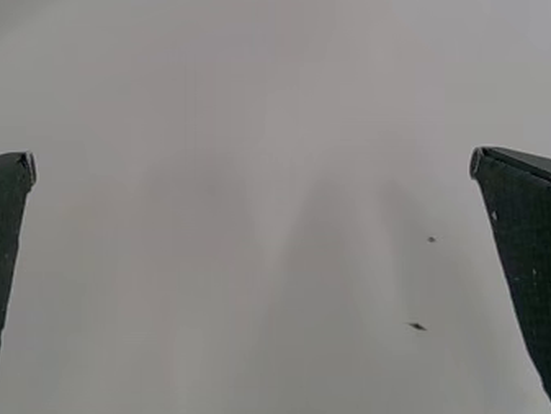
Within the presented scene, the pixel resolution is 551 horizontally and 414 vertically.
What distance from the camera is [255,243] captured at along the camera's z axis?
169 mm

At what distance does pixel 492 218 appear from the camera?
10.2 cm

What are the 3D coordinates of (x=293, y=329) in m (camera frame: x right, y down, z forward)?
(0.004, 0.028, 0.151)

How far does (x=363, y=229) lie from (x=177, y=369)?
0.06 m

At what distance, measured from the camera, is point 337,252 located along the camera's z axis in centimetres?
16.7

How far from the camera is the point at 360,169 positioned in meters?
0.19

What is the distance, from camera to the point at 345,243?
16.9 cm

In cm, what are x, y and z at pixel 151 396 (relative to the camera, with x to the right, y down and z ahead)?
(-2.6, 3.9, 13.7)

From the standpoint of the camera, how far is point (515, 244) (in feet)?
0.31

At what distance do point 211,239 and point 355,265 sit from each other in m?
0.04

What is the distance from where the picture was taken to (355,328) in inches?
5.94

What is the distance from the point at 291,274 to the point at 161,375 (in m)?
0.04

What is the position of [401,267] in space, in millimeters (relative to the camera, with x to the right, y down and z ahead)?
(31, 14, 163)

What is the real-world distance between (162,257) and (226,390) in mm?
40

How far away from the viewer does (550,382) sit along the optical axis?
8.5cm

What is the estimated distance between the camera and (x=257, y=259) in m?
0.17
